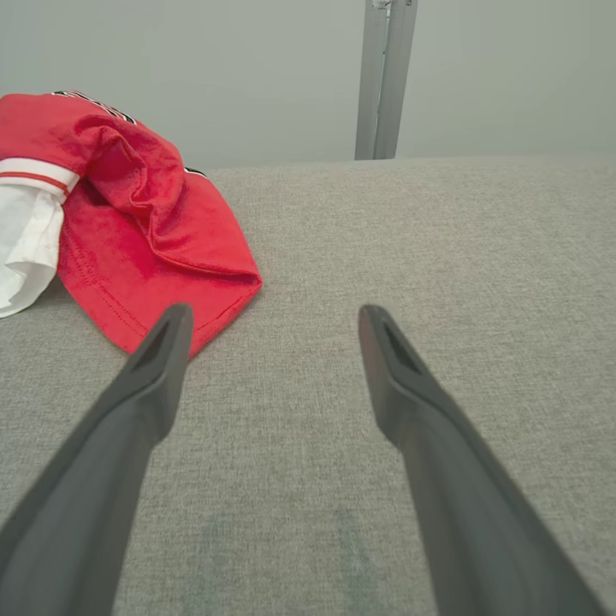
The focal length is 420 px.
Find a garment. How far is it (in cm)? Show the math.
Position in the image: (154, 253)
Edges: (80, 305), (108, 107)
Size in the image = sqrt((108 - 80)**2 + (305 - 107)**2) = 200 px
Physical size ~ 12.4 cm
Depth = focal length * physical size / size in the image = 420 * 12.4 / 200 = 26.0 cm
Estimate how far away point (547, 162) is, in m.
0.385
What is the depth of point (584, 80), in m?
0.649
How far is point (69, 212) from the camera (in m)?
0.256
